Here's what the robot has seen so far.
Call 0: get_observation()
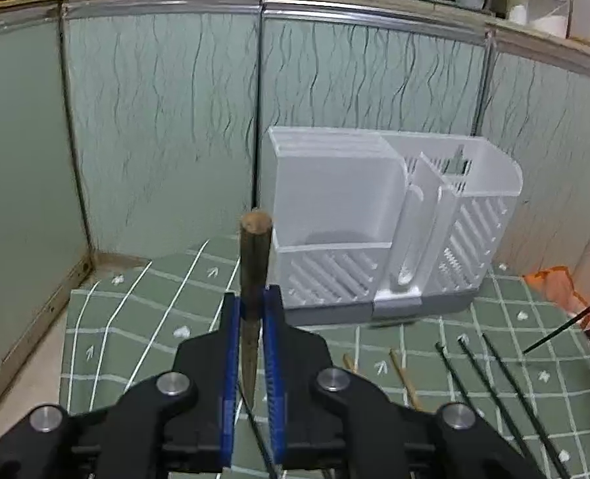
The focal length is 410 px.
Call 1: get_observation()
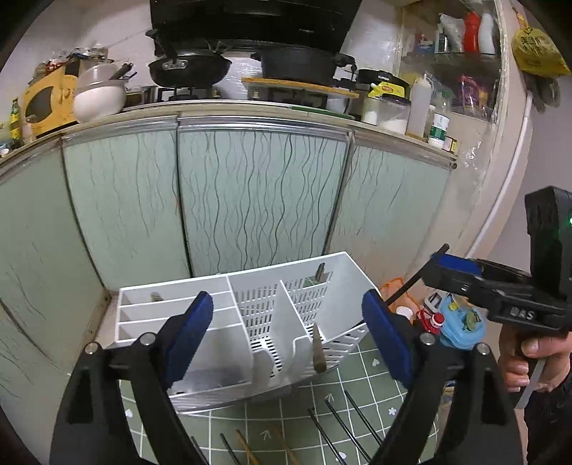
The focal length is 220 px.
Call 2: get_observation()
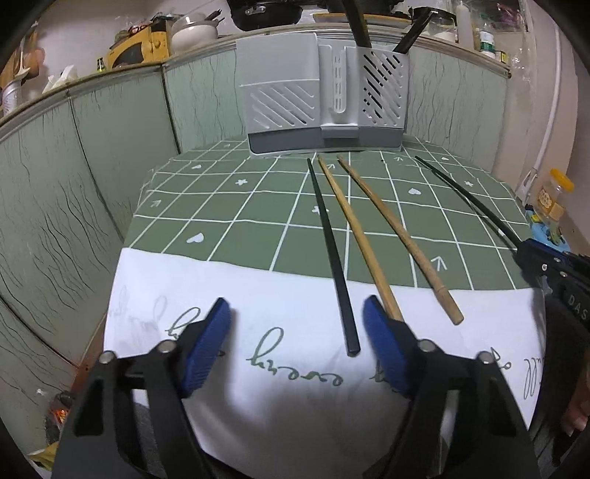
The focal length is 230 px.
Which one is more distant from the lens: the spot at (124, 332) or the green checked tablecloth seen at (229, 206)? the green checked tablecloth seen at (229, 206)
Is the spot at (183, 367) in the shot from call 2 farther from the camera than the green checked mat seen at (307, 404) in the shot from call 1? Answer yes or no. no
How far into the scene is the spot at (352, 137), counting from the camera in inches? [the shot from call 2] approximately 11.4 in
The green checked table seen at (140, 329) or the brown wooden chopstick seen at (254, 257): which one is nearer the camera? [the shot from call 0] the brown wooden chopstick
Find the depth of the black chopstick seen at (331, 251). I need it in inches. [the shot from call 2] approximately 6.2 in
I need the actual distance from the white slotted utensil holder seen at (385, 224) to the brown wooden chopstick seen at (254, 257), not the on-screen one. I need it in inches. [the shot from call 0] approximately 10.5 in
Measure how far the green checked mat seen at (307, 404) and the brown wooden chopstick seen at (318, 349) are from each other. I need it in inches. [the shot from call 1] approximately 5.9 in
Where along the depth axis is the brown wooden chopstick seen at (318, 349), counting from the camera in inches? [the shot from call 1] approximately 7.0 in
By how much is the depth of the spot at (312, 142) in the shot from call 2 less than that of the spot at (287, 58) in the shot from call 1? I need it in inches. 10.5 in
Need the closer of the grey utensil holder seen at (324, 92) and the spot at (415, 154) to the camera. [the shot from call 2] the grey utensil holder seen at (324, 92)
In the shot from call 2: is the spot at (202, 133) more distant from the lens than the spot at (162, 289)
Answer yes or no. yes
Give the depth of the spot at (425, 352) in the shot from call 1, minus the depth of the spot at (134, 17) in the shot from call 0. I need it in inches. -24.3 in
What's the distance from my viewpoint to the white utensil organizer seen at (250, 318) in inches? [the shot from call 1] approximately 9.7 in
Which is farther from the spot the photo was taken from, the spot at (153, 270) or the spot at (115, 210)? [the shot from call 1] the spot at (153, 270)
